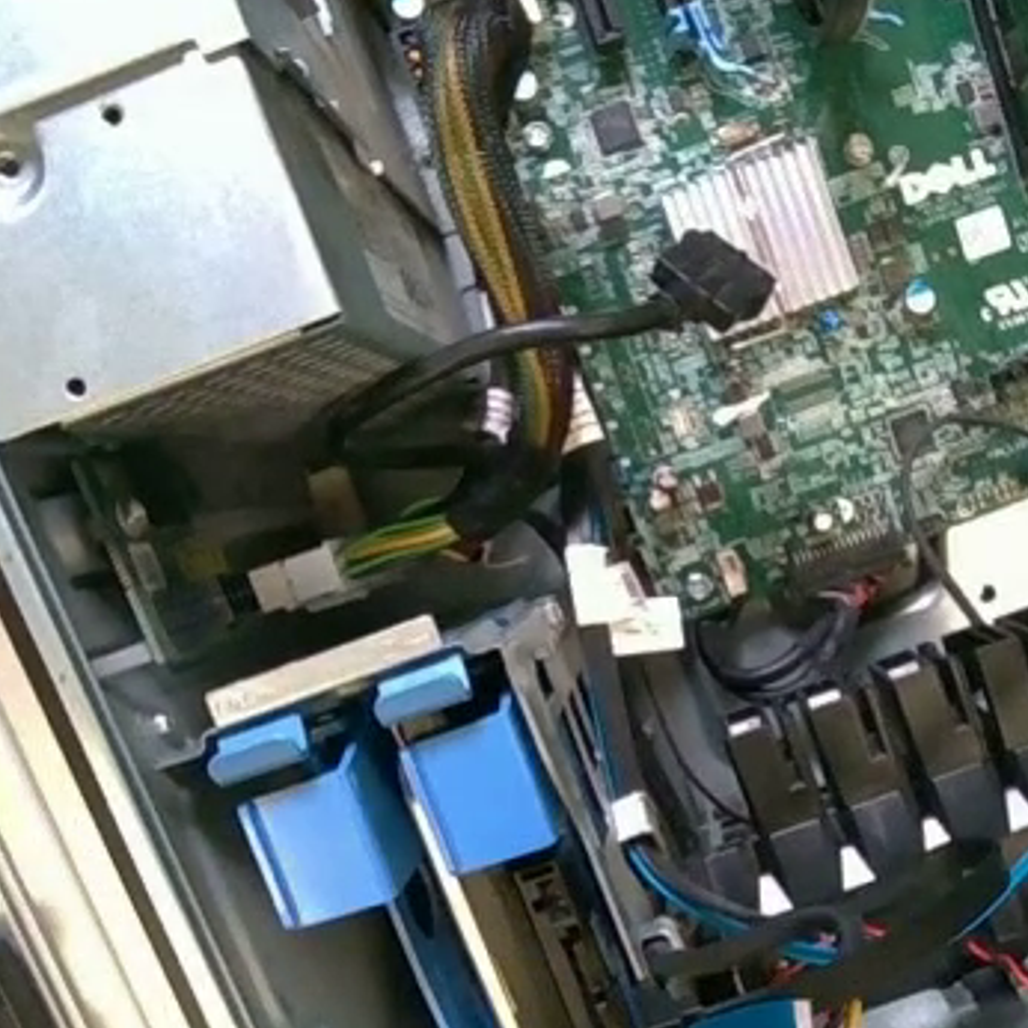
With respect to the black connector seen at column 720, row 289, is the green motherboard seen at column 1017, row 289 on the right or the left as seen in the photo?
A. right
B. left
A
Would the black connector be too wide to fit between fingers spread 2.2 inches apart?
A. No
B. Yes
A
